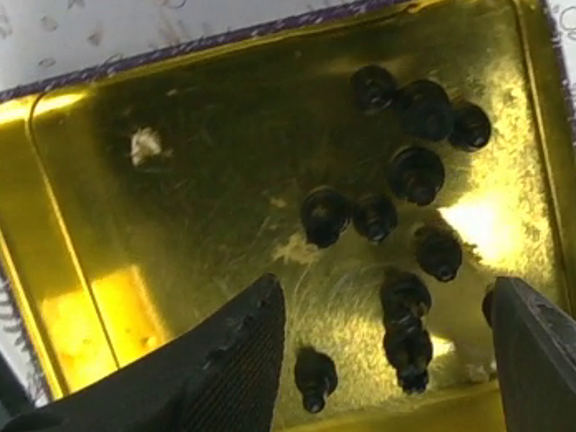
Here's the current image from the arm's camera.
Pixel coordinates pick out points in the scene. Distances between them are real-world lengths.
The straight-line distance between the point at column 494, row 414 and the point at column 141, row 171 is 15.8 cm.
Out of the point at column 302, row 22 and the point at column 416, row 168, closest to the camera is the point at column 302, row 22.
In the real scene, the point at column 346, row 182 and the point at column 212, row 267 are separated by 5.7 cm, point to point.
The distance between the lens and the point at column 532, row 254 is 25.1 cm.
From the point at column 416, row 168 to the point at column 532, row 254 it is 5.6 cm.
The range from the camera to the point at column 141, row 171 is 25.8 cm.
